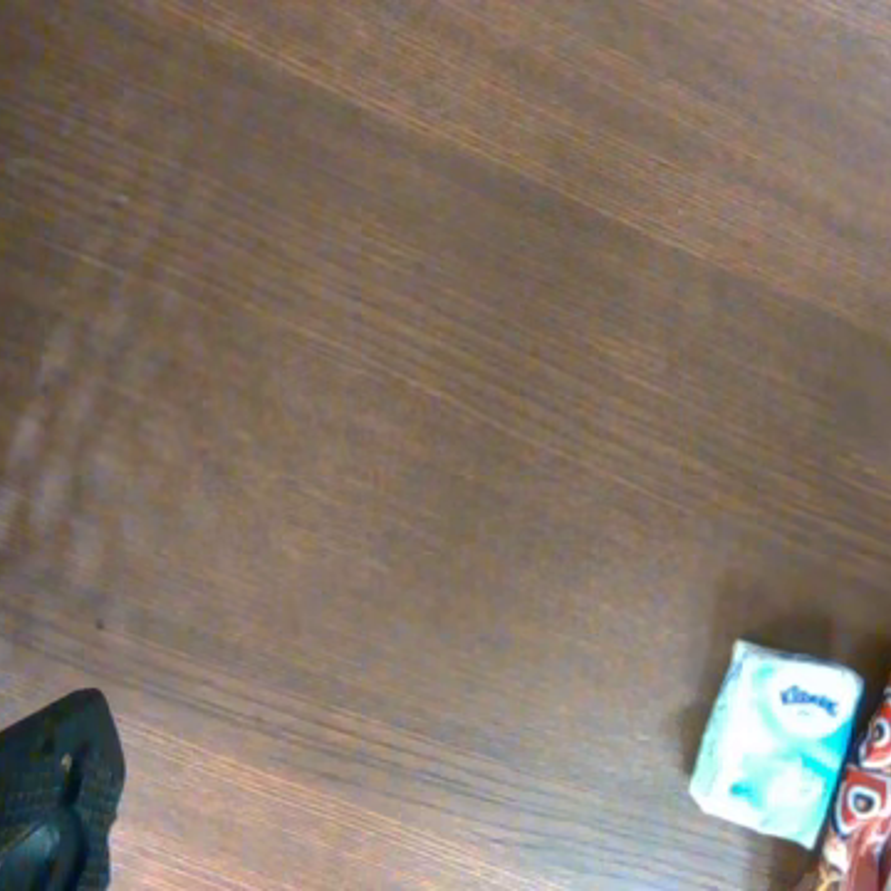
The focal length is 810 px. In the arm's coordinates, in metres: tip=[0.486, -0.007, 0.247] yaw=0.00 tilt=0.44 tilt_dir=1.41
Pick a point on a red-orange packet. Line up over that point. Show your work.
Red-orange packet: at (874, 840)
Spot straight below the gripper: (474, 513)
Gap right in the image ≈ 0.170 m
Gap up in the image ≈ -0.136 m
Image right, in the arm's axes = (cos(yaw), sin(yaw)) = (cos(0.00), sin(0.00)) = (1.000, 0.000)
Image up, in the arm's axes = (-sin(yaw), cos(yaw)) = (0.000, 1.000)
Move = gap right × image right + gap up × image up = 0.170 × (1.000, 0.000) + (-0.136) × (0.000, 1.000) = (0.170, -0.136) m
Target = tip + move = (0.486, -0.007) + (0.170, -0.136) = (0.656, -0.143) m
Distance to move = √(0.170² + (-0.136)²) = 0.218 m
Lined up already (within 0.02 m)? 0.218 ≥ 0.02, so no
